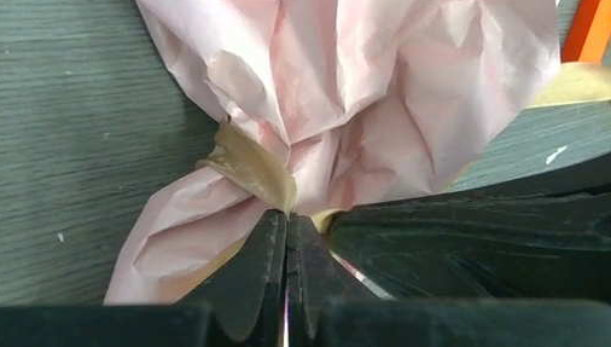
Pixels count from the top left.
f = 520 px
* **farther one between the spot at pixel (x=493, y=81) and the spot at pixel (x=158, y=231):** spot at pixel (x=493, y=81)
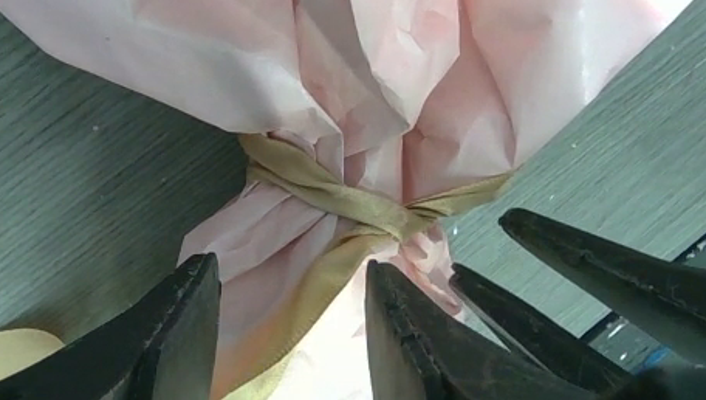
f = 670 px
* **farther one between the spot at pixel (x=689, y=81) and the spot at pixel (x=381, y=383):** spot at pixel (x=689, y=81)
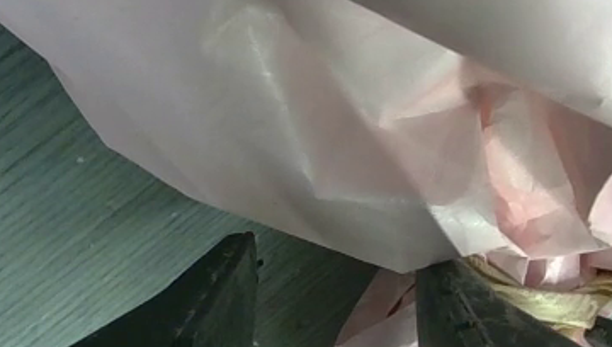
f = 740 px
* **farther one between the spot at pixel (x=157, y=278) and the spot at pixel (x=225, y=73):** spot at pixel (x=157, y=278)
